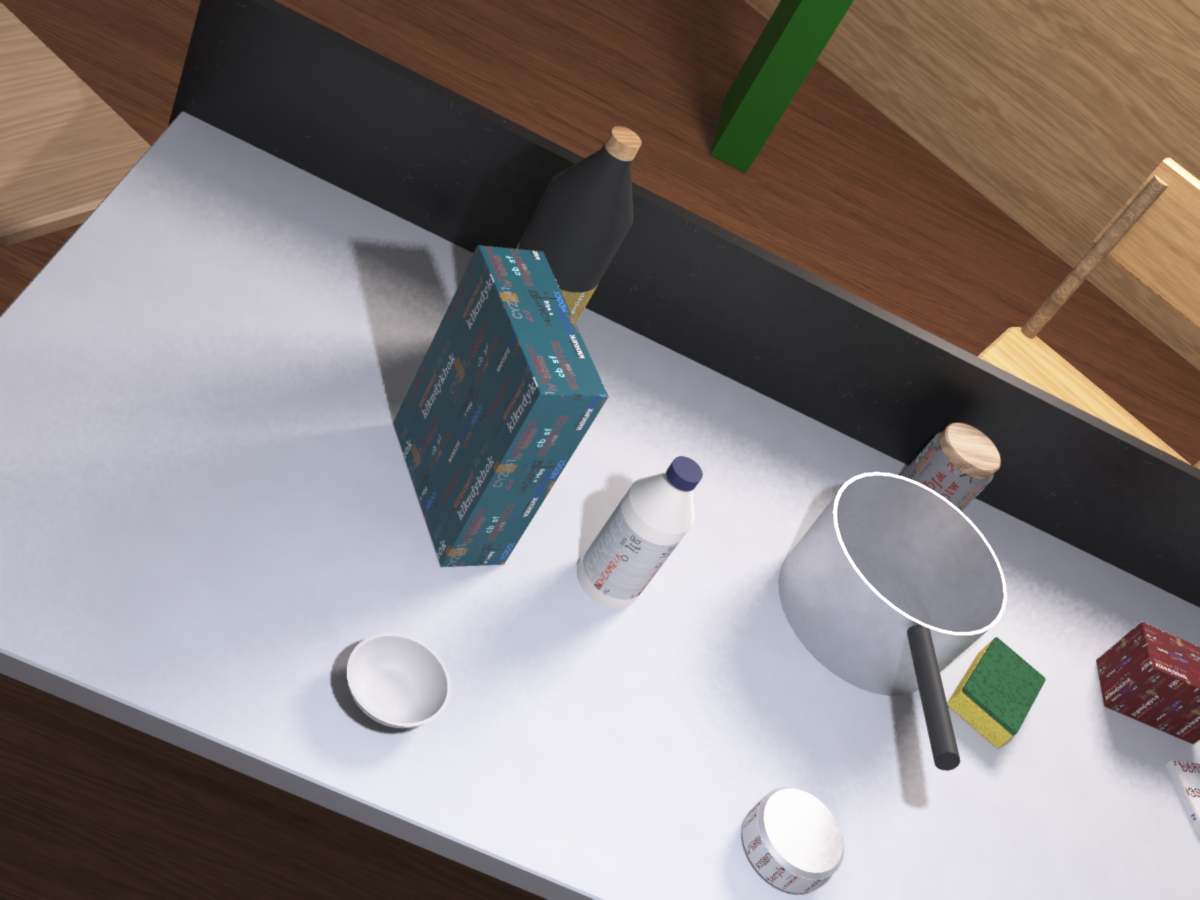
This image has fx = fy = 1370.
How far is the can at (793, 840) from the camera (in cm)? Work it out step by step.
Real span ≈ 8.4 cm
Endpoints: (757, 804), (829, 876)
Span in pixels = √((829 − 757)² + (876 − 804)²) = 102 px
Depth = focal length × real span ÷ span in pixels = 1370 × 8.4 ÷ 102 = 112.8 cm
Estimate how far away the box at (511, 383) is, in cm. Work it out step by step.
Real span ≈ 26.4 cm
Endpoints: (434, 547), (558, 287)
Span in pixels = √((558 − 434)² + (547 − 287)²) = 288 px
Depth = focal length × real span ÷ span in pixels = 1370 × 26.4 ÷ 288 = 125.6 cm
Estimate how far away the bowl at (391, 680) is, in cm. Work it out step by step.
Real span ≈ 8.3 cm
Endpoints: (347, 680), (449, 680)
Span in pixels = 449 − 347 = 102 px
Depth = focal length × real span ÷ span in pixels = 1370 × 8.3 ÷ 102 = 111.5 cm
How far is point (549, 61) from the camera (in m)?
3.348
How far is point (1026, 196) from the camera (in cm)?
382.9
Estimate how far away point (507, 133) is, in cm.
145.8
